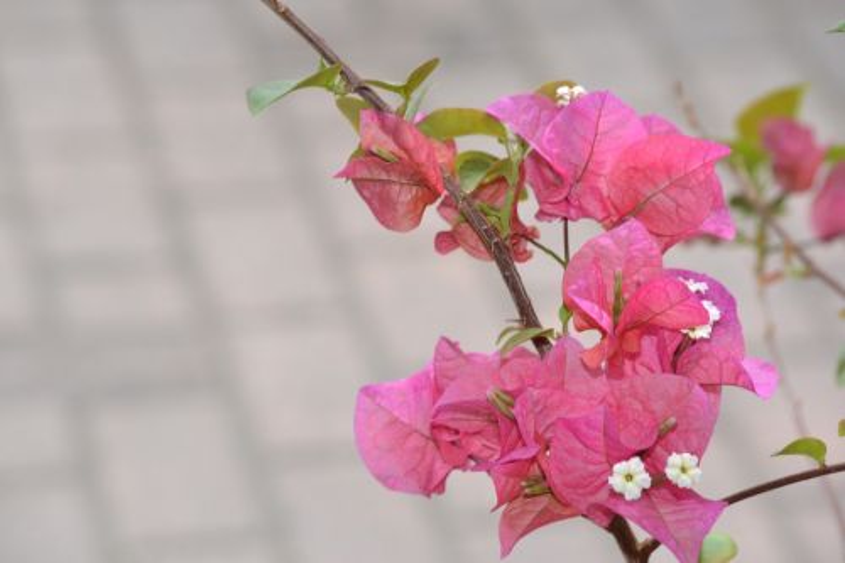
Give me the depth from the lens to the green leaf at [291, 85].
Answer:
27.8 inches
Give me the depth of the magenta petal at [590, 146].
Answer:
28.4 inches
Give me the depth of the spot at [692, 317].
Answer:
26.9 inches
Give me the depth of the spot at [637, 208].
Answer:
28.3 inches
